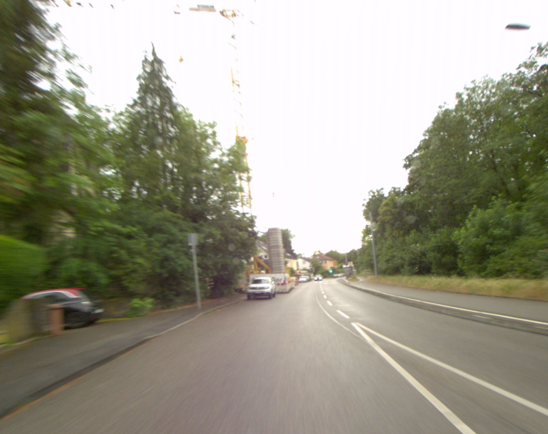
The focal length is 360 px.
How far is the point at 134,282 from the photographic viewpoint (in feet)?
49.0

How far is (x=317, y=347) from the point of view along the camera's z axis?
8.00 meters

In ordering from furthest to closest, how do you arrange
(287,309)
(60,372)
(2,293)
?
(287,309)
(2,293)
(60,372)

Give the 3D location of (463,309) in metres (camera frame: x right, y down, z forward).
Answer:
(6.86, 3.36, 12.66)

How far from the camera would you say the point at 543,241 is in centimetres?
1792

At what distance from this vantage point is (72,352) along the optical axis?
7.89 m

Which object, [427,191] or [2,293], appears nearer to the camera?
[2,293]

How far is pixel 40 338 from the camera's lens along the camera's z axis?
9150 millimetres

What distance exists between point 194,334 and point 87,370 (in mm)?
4537

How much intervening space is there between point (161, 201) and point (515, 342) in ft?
58.1

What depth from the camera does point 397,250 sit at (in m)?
39.8

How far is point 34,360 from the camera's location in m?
7.04

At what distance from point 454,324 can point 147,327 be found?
1017 centimetres

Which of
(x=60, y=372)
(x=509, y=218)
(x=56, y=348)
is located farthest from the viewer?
(x=509, y=218)

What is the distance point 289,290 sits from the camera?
36190mm

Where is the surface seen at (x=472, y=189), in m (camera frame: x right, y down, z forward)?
(14.68, -1.85, 27.61)

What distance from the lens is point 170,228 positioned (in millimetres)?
17857

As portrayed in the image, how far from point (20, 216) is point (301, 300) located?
15112 millimetres

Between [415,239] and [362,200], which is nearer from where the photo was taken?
[415,239]

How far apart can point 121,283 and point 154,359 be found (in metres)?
9.05

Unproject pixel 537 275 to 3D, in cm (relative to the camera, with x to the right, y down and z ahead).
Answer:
(1236, 280, 1675)

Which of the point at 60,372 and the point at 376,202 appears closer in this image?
the point at 60,372

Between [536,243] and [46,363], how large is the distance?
2040cm
